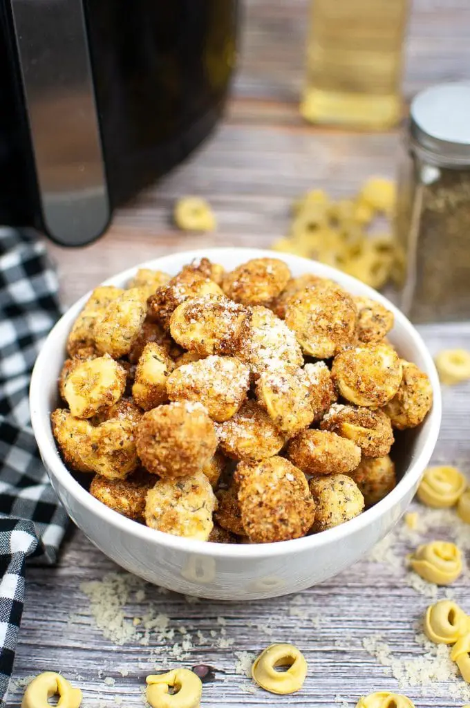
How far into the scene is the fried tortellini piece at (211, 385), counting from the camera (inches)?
18 in.
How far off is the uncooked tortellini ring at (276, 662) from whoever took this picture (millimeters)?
504 mm.
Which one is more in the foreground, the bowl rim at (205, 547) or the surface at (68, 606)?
The bowl rim at (205, 547).
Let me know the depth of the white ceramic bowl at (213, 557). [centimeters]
45 cm.
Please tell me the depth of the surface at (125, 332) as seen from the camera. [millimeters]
500 mm.
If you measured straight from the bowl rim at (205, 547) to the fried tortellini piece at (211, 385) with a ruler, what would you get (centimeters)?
6 cm.
